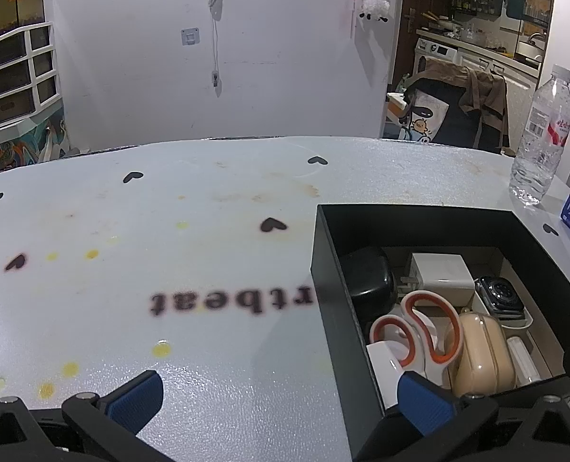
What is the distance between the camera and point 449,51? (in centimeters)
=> approx. 227.1 cm
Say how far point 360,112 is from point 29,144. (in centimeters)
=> approx. 108.3 cm
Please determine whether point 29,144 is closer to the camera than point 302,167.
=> no
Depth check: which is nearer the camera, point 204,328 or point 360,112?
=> point 204,328
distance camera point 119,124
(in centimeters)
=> approx. 110.8 cm
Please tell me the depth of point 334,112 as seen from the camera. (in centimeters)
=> approx. 120.3 cm
